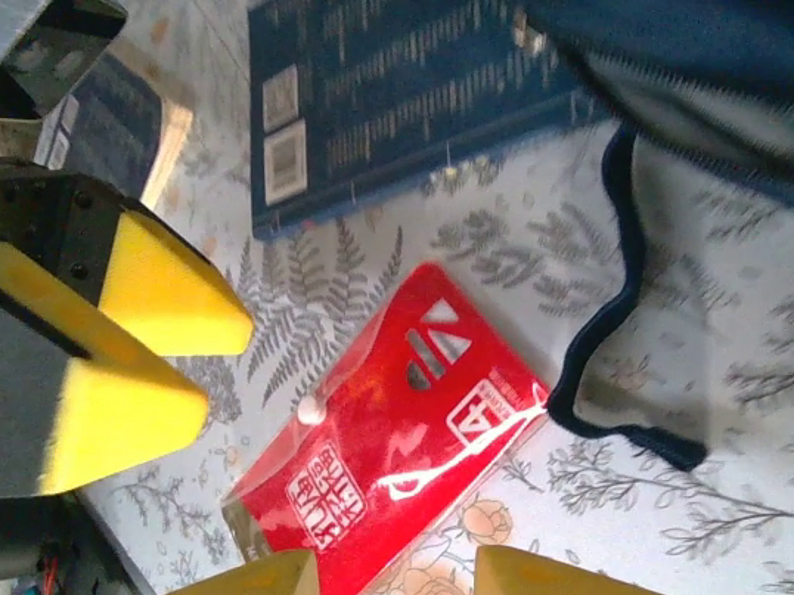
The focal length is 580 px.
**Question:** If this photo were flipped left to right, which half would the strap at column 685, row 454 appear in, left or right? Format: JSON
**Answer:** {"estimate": "left"}

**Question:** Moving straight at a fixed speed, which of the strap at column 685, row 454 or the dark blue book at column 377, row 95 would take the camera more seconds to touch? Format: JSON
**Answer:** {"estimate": "the dark blue book"}

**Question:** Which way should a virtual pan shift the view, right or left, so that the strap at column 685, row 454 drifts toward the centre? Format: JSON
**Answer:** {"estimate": "right"}

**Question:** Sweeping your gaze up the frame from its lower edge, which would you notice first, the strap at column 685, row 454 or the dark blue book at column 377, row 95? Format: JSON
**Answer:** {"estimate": "the strap"}

